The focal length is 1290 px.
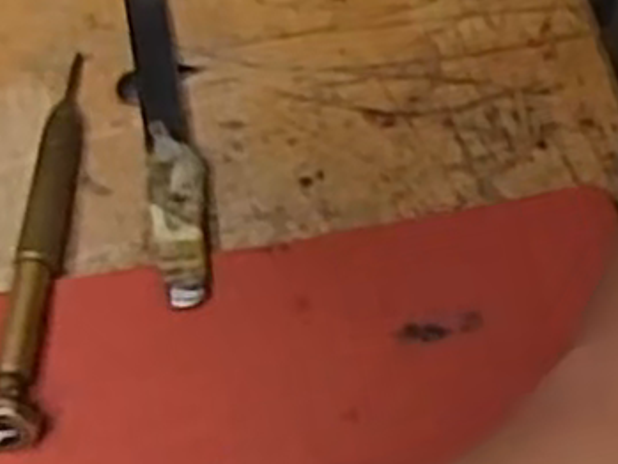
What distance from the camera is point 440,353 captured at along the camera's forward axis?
266 mm

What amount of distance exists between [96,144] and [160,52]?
3.2 centimetres

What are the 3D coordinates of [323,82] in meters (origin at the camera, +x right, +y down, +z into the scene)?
(0.004, -0.037, 0.318)

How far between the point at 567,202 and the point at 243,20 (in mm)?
100

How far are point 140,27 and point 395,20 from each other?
6.6 centimetres

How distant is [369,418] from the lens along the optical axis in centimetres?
25.9

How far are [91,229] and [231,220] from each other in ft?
0.104

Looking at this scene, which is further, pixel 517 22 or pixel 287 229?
pixel 517 22

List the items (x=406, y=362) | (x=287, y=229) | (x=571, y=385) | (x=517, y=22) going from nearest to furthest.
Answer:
(x=571, y=385)
(x=406, y=362)
(x=287, y=229)
(x=517, y=22)

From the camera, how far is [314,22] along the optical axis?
330 mm

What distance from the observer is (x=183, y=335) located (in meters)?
0.272

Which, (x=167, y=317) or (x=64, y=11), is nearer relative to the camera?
(x=167, y=317)

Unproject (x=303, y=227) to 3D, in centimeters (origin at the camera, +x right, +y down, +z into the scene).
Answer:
(-0.1, -0.1, 29.4)

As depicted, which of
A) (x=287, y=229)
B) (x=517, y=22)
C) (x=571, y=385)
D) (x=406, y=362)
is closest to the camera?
(x=571, y=385)

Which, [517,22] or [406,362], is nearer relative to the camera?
[406,362]

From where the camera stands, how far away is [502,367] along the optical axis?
0.262m

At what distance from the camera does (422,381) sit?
262mm

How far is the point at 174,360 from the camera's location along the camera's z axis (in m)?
0.269

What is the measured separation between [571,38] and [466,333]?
93 mm

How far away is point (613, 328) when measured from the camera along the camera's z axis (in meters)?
0.196

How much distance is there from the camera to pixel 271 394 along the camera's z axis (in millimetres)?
262

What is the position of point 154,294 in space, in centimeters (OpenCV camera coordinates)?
(-3.2, 1.3, 27.9)

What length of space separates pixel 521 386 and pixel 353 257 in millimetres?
47
